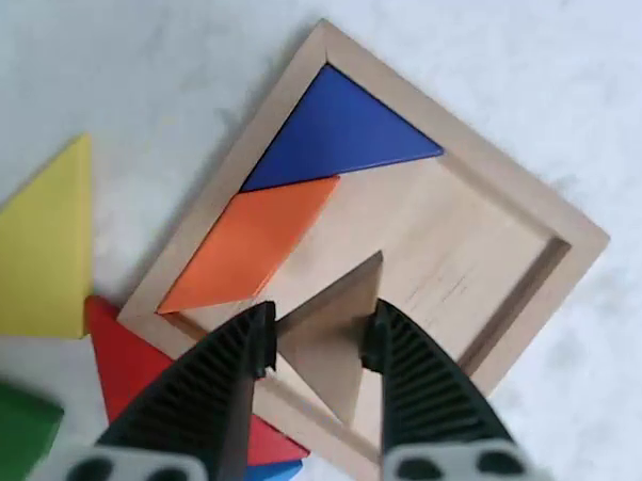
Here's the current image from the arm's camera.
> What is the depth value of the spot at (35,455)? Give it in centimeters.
17.1 centimeters
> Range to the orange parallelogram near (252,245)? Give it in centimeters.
16.3 centimeters
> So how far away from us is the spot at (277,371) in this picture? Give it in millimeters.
176 millimeters
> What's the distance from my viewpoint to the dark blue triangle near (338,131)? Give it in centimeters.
15.9 centimeters
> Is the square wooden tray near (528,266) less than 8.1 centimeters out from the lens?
Nope
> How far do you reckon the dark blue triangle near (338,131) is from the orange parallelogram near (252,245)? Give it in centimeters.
4.8 centimeters
